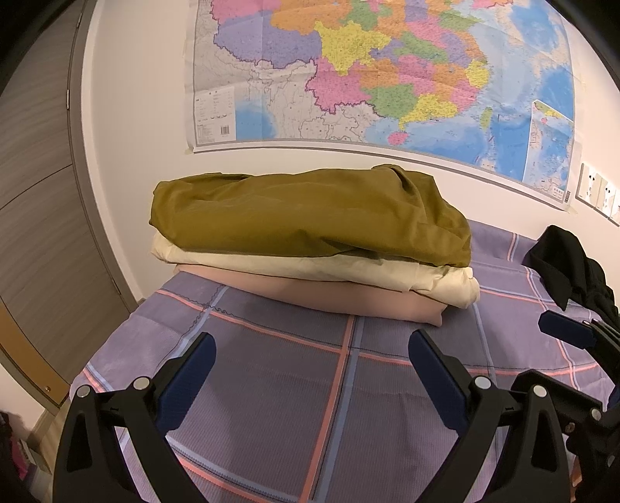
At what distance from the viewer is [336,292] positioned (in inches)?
9.54

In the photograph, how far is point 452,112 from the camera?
0.964ft

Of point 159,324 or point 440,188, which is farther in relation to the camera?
point 440,188

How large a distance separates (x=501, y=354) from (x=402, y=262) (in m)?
0.160

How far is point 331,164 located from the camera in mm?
430

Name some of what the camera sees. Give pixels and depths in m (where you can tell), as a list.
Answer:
- large map (388, 77): 0.301 m
- purple checked sheet (271, 387): 0.178 m
- black garment (570, 263)

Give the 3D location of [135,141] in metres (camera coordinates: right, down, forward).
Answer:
(-0.547, -0.389, 0.544)

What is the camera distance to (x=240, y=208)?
0.256 metres

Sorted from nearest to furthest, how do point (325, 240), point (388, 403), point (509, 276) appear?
point (388, 403) → point (325, 240) → point (509, 276)

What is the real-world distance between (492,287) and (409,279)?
18.7 centimetres

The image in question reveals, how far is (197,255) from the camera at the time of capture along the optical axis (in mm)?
280

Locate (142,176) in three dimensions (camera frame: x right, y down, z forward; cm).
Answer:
(-53.6, -28.3, 61.1)

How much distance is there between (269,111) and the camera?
1.314 feet

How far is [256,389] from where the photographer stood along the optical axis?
17.5cm

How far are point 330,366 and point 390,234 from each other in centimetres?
13.1

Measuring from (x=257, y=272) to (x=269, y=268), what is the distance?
0.017m

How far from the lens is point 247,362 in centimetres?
19.7

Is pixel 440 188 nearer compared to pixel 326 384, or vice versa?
pixel 326 384
